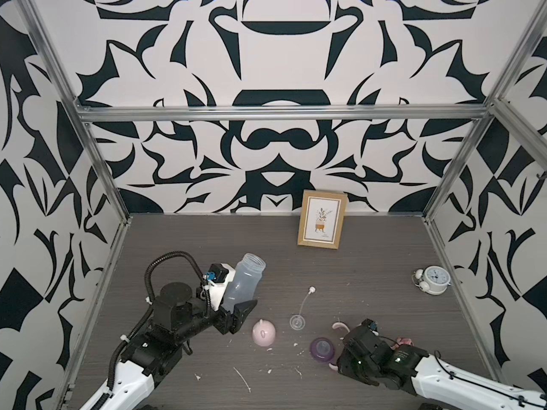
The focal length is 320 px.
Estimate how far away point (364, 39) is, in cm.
80.6
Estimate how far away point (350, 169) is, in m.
1.129
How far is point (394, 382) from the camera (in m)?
0.597
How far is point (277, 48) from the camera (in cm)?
82.5
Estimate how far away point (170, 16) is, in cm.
77.1
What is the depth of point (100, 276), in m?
1.112
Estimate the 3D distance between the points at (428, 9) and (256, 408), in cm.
104.8
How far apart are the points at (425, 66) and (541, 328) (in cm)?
71.7
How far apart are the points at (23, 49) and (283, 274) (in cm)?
90.3
